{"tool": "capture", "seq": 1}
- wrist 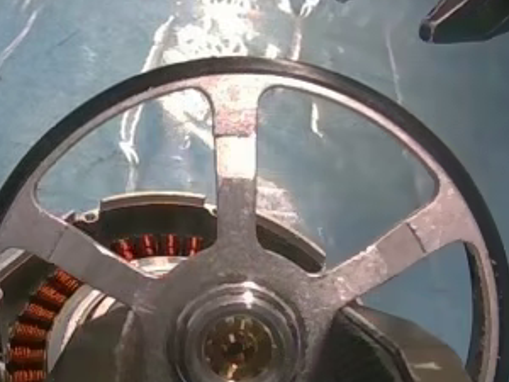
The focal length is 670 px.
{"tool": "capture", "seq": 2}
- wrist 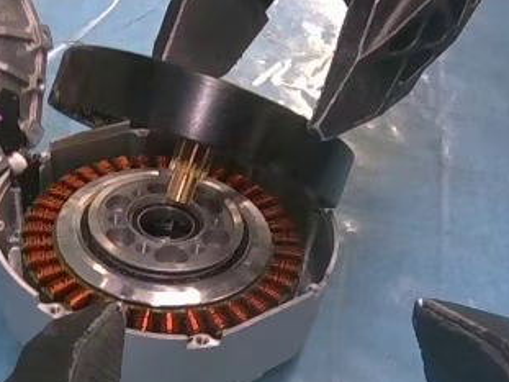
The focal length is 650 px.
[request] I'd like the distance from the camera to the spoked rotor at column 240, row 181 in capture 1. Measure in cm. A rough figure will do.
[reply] 10 centimetres
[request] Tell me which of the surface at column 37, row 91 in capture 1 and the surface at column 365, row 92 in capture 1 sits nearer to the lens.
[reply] the surface at column 365, row 92 in capture 1
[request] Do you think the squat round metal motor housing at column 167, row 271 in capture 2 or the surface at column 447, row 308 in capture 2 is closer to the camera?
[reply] the surface at column 447, row 308 in capture 2
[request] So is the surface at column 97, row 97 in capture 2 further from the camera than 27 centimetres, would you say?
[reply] no
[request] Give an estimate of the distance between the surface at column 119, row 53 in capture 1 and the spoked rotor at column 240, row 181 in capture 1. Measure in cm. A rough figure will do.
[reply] 20 centimetres
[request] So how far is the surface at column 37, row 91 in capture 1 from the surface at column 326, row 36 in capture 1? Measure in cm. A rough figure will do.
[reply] 14 centimetres
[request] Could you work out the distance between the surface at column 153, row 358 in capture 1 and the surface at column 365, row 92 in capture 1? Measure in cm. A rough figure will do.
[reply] 5 centimetres
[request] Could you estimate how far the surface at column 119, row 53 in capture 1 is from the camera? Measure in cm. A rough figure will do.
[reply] 28 centimetres
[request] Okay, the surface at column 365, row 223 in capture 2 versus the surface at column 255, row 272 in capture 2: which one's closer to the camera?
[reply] the surface at column 255, row 272 in capture 2
